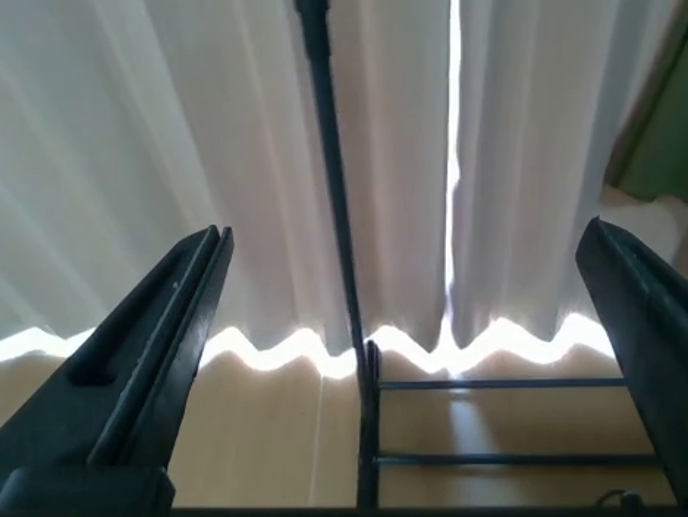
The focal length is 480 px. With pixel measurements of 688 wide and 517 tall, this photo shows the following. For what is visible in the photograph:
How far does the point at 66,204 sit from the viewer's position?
874 millimetres

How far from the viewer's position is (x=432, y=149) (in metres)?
0.727

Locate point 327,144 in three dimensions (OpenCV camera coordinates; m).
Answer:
(-0.018, -0.127, 0.536)

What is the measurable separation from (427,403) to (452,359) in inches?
4.77

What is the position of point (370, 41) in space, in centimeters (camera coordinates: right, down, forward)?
(3.7, -30.3, 66.3)

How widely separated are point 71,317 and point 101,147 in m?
0.542

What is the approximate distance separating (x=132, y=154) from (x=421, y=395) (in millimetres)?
730

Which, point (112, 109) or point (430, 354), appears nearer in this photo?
point (112, 109)

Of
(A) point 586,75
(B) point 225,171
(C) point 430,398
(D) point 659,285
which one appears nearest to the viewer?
(D) point 659,285

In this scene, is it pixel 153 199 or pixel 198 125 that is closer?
pixel 198 125

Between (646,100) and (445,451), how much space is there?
70.8cm

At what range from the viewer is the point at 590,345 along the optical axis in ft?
3.361

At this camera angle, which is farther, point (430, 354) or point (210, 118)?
point (430, 354)

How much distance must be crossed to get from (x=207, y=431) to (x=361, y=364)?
452mm

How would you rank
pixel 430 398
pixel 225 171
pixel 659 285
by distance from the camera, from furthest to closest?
pixel 430 398
pixel 225 171
pixel 659 285

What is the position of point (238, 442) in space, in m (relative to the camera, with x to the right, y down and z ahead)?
(-0.227, 0.398, 1.028)

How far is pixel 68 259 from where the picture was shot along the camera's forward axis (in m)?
0.992

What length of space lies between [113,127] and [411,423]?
2.544 feet

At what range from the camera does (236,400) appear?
3.611ft

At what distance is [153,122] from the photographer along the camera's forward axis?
0.760 meters

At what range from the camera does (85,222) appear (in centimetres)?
89.4

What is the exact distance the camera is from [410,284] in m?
0.972

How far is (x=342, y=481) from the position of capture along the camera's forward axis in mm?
929
